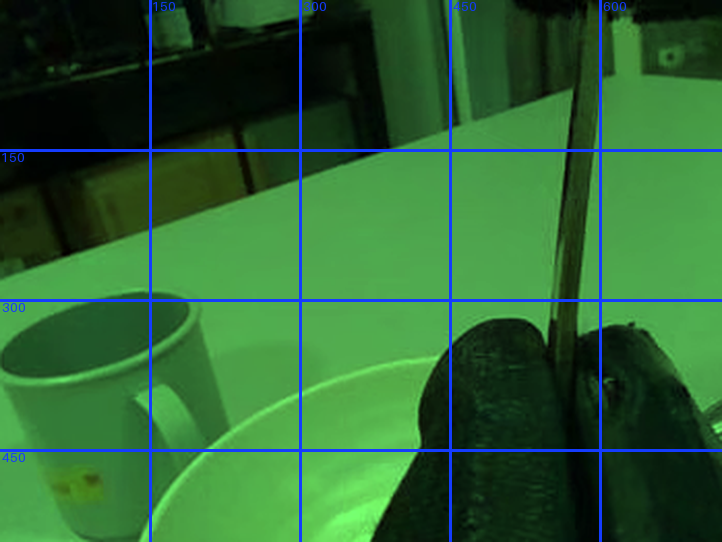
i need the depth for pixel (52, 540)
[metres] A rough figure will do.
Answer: Approx. 0.36 m.
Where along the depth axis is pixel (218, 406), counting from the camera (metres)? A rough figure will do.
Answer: Approx. 0.36 m.
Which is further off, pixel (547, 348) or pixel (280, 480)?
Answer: Pixel (280, 480).
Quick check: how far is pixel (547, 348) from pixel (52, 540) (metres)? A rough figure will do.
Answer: Approx. 0.32 m.
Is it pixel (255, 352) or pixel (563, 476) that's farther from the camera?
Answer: Pixel (255, 352).
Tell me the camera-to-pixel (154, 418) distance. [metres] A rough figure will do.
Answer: Approx. 0.31 m.
